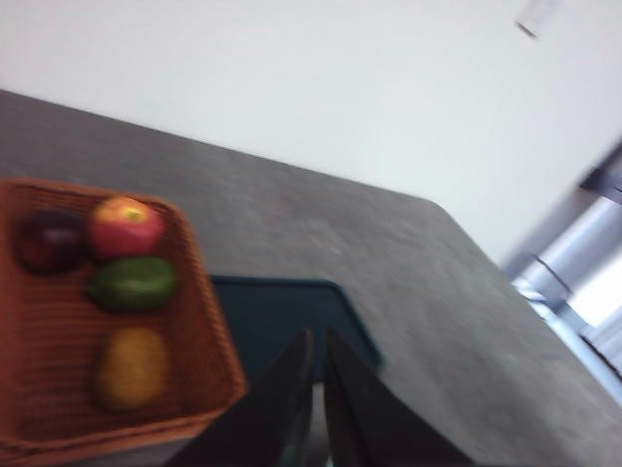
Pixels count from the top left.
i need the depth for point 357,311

The camera is 68.6 cm from point 357,311.

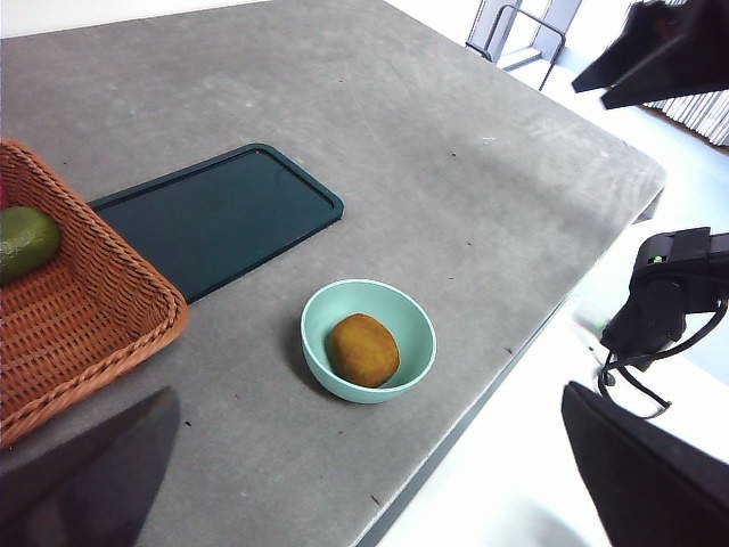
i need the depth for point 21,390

The camera is 38.6 cm from point 21,390.

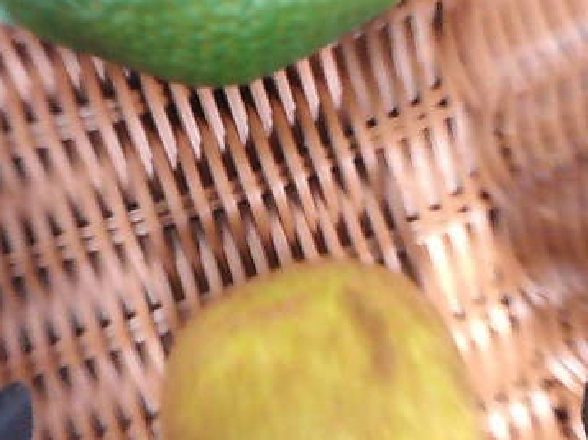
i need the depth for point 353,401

The camera is 11.1 cm from point 353,401.

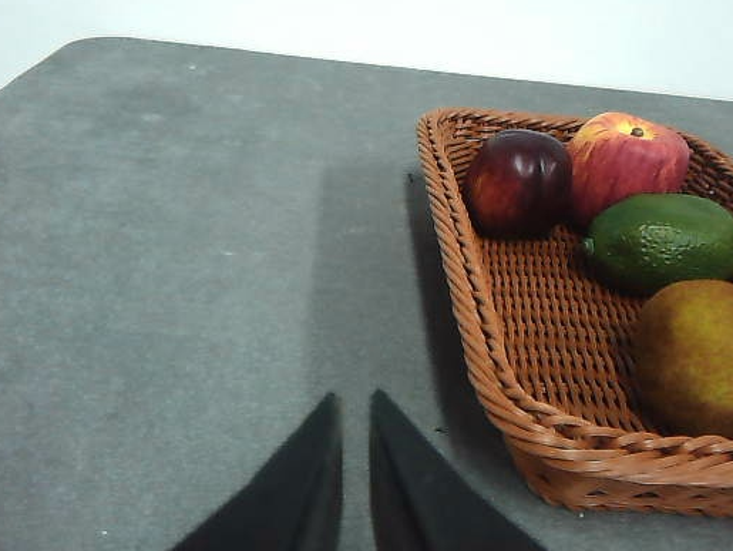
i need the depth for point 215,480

The camera is 24.4 cm from point 215,480.

